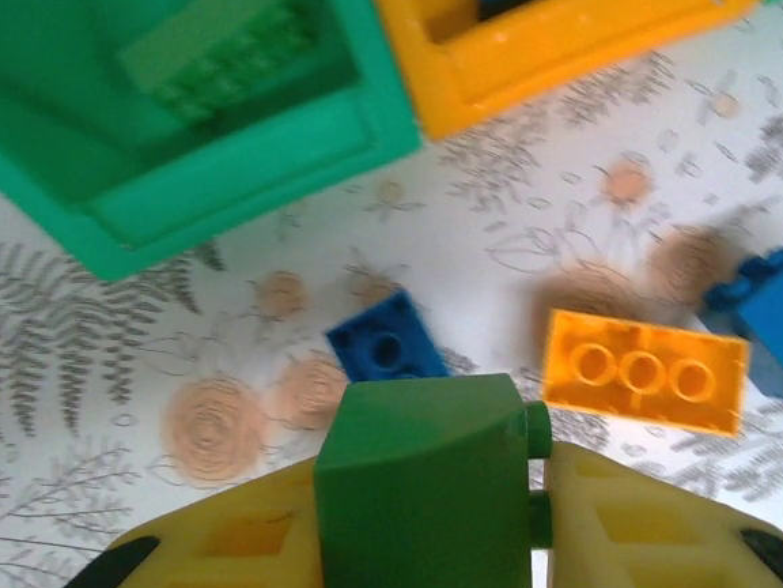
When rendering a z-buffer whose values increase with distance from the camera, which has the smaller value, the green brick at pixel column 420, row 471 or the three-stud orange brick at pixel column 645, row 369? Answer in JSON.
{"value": "the green brick"}

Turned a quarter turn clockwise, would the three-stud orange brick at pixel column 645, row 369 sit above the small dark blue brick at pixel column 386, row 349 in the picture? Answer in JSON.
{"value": "no"}

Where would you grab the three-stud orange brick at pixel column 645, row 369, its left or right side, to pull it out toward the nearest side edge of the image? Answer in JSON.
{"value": "right"}

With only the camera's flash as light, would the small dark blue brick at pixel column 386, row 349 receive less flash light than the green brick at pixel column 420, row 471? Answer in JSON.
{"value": "yes"}

